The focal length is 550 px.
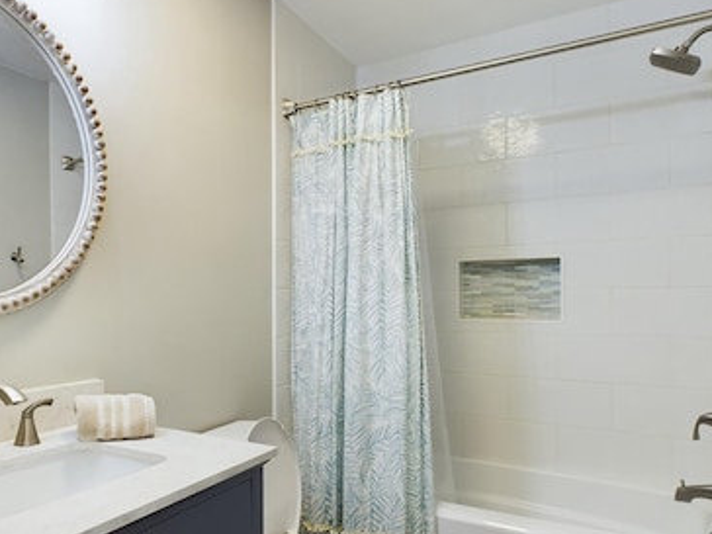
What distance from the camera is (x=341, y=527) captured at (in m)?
2.01

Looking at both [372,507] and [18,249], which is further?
[372,507]

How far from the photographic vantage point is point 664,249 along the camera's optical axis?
97.9 inches

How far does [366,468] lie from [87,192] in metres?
1.34

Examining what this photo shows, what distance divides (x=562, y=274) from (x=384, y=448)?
1.18 meters

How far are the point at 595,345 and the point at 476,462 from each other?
74 cm

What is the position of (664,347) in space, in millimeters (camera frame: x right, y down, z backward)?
(1187, 335, -2462)

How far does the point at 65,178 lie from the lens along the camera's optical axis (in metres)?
1.32

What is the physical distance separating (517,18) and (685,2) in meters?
0.59

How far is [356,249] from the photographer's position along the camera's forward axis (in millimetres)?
2099

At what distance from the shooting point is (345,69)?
2859mm

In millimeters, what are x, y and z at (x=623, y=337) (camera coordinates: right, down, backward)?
(1062, 305, -2517)

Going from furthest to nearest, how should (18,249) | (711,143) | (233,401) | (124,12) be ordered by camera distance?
(711,143) → (233,401) → (124,12) → (18,249)

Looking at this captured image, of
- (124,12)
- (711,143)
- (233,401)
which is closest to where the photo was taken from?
(124,12)

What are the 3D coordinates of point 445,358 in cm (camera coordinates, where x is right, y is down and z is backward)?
(41, 46, -280)

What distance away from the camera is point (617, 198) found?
2567 millimetres

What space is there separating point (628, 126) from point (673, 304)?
0.74 meters

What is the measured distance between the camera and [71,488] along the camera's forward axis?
1071 millimetres

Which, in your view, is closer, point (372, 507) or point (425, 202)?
point (372, 507)

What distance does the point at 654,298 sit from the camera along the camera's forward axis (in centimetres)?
249

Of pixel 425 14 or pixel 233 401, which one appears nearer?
pixel 233 401

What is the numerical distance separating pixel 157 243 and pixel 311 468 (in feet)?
3.41

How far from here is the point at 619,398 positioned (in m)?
2.51
